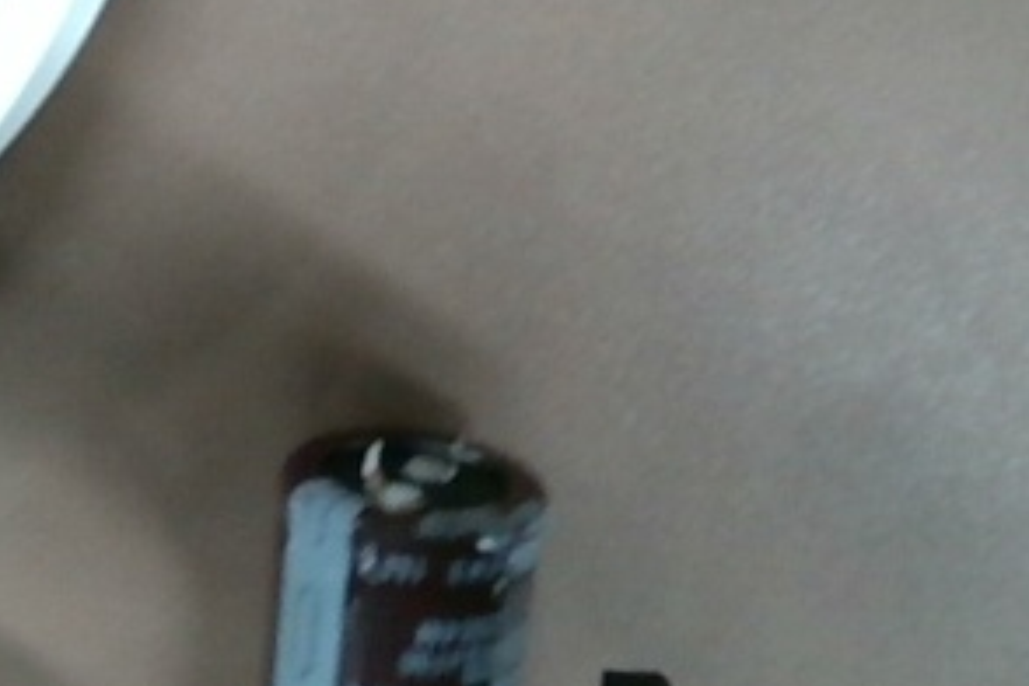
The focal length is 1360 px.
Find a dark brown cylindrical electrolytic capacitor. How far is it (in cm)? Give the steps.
Pixel: (411, 530)
Opposite edges: (273, 654), (517, 675)
Apparent size = √((517 - 273)² + (675 - 654)²) = 245 px
Actual size ≈ 2.8 cm
Distance from the camera = focal length × actual size / apparent size = 1360 × 2.8 / 245 = 15.5 cm
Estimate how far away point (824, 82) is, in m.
0.16
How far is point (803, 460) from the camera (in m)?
0.17
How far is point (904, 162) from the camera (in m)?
0.16
